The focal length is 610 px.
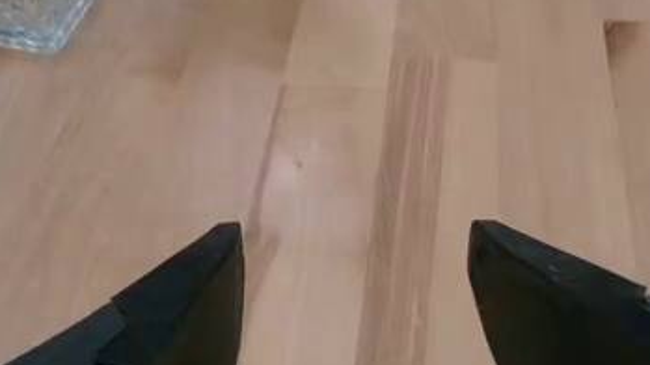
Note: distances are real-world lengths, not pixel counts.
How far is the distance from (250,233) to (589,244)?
0.405 feet

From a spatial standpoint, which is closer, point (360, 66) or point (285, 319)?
point (285, 319)

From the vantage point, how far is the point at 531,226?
0.226m

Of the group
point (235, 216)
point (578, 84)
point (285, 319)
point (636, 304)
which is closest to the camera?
point (636, 304)

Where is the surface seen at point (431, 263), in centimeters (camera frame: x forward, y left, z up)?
(22.1, -3.8, -2.9)

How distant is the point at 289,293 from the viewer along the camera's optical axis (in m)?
0.217

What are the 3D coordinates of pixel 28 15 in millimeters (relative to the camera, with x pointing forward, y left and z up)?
(273, 139, 78)

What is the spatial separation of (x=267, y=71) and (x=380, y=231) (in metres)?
0.096

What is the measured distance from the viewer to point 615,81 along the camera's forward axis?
261 mm

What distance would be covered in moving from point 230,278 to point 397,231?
143 mm

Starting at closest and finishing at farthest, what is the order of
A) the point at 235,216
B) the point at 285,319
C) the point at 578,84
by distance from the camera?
the point at 285,319 < the point at 235,216 < the point at 578,84

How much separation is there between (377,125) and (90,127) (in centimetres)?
12.6

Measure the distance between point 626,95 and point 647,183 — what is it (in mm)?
44

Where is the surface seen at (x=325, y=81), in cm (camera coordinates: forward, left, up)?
(27.0, 0.0, 4.6)

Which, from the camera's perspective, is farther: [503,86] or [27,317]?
[503,86]

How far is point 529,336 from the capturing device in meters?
0.086

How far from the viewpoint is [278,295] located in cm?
21.7

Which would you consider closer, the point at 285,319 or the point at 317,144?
the point at 285,319

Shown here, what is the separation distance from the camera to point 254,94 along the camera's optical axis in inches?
10.55

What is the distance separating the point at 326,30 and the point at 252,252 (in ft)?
0.391

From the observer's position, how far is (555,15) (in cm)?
28.5

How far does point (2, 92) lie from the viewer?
0.277m

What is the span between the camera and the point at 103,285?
222mm
